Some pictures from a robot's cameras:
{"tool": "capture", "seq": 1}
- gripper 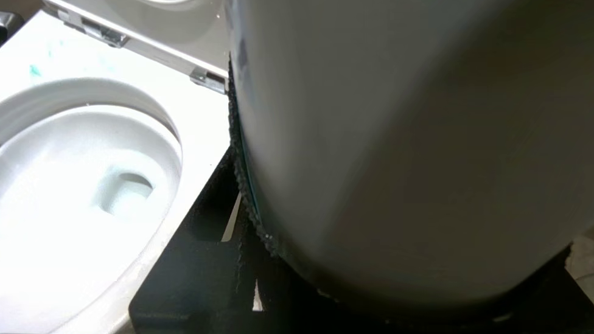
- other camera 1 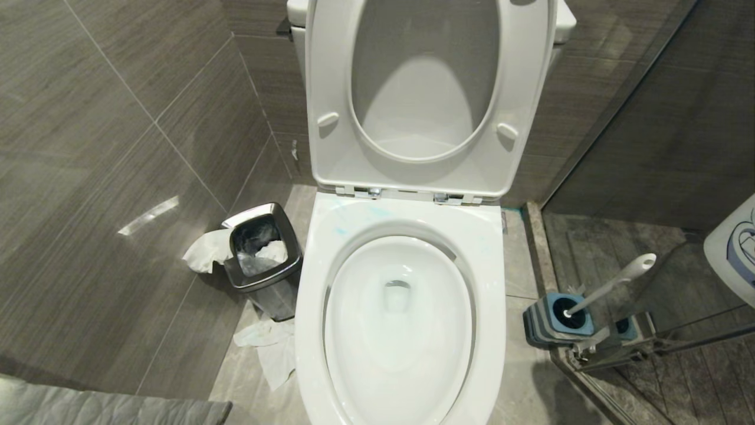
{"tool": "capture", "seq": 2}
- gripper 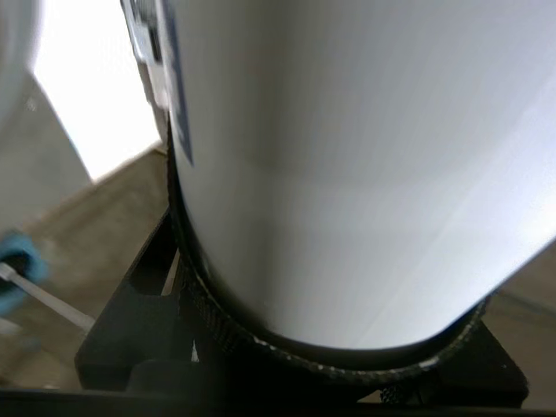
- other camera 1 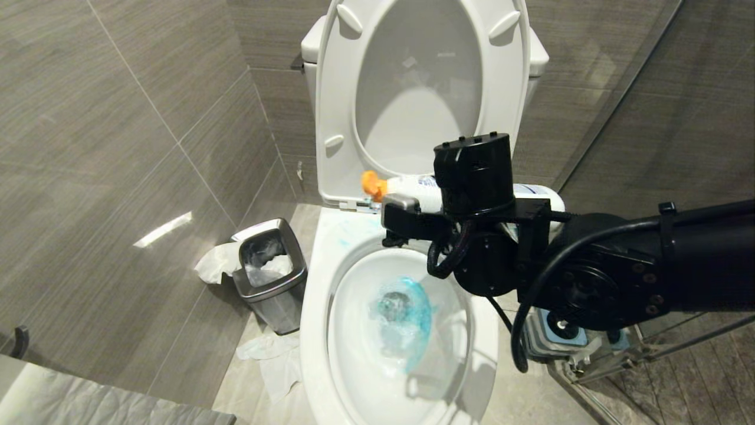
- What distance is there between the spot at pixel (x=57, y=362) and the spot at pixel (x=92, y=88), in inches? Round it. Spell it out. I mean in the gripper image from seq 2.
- Seventeen inches.
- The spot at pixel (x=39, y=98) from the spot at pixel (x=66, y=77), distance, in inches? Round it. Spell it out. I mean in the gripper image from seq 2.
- One inch.
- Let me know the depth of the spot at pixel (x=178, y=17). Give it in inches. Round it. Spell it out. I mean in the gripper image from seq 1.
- Nineteen inches.
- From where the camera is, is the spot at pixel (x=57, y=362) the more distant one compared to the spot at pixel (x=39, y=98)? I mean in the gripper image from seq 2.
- Yes.
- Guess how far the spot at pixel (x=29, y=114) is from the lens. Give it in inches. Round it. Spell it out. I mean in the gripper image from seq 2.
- Nine inches.
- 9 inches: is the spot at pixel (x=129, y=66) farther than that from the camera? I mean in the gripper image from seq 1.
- Yes.
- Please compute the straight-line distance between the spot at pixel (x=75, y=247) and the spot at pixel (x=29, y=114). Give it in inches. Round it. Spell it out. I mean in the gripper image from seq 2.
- Twenty-five inches.
